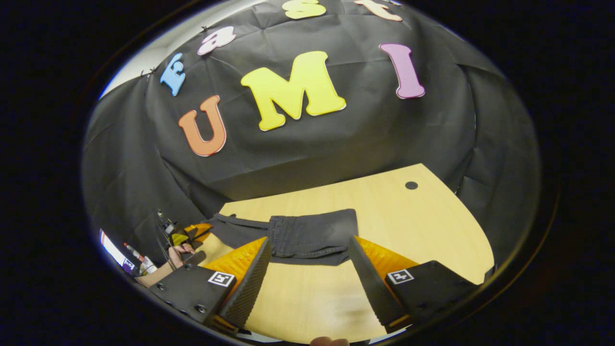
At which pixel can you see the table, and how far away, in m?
[423,225], 0.353 m

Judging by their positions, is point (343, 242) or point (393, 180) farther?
point (393, 180)

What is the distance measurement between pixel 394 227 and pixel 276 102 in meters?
0.631

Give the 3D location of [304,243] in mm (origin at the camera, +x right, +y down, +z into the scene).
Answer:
(-11, 225, 421)

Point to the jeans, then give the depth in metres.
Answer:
[308,235], 0.445 metres

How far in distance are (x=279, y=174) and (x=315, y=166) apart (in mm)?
167

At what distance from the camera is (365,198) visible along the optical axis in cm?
55.7

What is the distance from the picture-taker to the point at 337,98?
47.1 cm

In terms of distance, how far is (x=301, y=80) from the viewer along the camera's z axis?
0.452m

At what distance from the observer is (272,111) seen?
0.533 meters

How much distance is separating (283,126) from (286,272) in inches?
22.74

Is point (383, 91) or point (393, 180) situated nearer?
point (383, 91)

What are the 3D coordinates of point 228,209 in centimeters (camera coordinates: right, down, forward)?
(-45.5, 20.7, 77.8)

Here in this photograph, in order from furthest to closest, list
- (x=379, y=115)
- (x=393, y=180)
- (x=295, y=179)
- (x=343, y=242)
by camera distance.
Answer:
1. (x=295, y=179)
2. (x=393, y=180)
3. (x=379, y=115)
4. (x=343, y=242)

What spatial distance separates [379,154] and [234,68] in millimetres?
748

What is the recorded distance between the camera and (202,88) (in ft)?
1.554

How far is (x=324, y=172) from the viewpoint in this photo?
0.667 m

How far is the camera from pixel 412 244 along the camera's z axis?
31.9 cm

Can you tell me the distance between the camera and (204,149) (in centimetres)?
63.6
